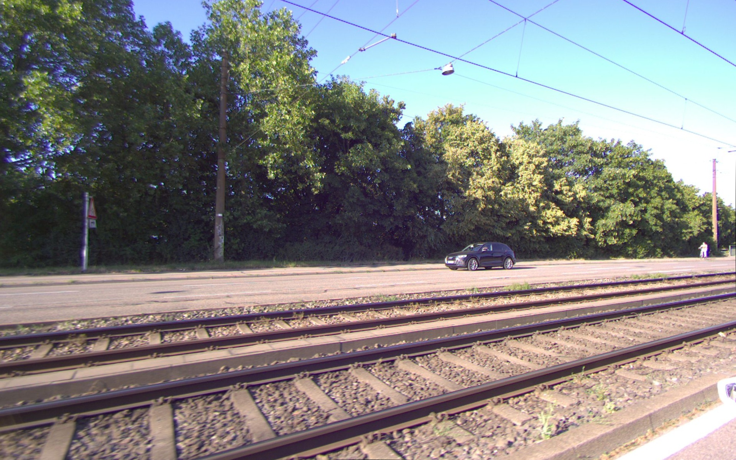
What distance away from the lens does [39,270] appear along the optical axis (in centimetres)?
1641

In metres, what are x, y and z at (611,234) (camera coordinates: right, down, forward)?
(23.78, 0.17, 37.36)

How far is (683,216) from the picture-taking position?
43.0m

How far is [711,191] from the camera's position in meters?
50.0

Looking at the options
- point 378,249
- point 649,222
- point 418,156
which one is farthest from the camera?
point 649,222

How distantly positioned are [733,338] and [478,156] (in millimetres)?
33082

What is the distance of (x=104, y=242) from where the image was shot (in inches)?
800

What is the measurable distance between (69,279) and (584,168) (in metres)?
48.2

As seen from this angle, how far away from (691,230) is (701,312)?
144 ft

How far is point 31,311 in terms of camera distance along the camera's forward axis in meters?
7.63

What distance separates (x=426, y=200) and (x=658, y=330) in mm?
22291

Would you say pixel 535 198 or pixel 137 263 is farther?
pixel 535 198

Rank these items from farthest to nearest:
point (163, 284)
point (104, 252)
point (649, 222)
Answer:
point (649, 222) → point (104, 252) → point (163, 284)

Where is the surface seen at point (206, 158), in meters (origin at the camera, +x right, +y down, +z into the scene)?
(-11.53, -5.04, 26.44)

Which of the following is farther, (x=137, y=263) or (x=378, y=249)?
(x=378, y=249)

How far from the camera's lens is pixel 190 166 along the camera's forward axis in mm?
24153

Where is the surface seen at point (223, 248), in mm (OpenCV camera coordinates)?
(-8853, 923, 22732)

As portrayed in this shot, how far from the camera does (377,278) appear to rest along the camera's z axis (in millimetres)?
15126

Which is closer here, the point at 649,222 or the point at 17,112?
the point at 17,112

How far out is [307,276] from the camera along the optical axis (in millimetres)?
16092

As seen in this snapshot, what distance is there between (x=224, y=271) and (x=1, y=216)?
1151 centimetres

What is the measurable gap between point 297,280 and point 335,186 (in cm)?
1367

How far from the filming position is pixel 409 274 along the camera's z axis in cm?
1656
